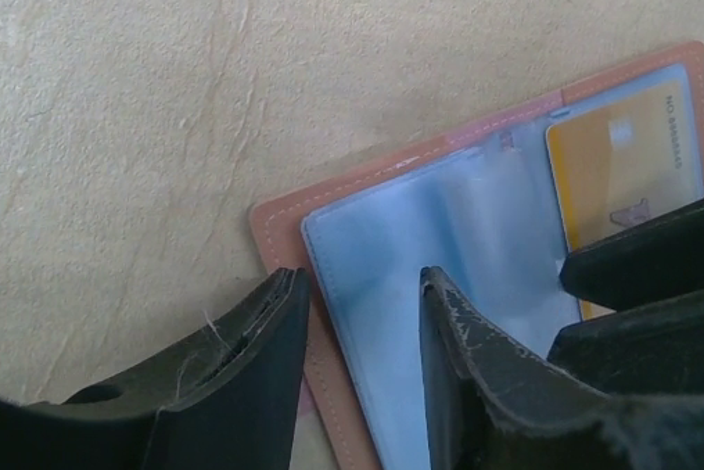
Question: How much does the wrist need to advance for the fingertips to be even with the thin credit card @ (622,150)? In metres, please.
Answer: 0.056m along the approach axis.

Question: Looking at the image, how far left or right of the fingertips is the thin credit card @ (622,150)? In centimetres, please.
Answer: 8.3cm to the right, more or less.

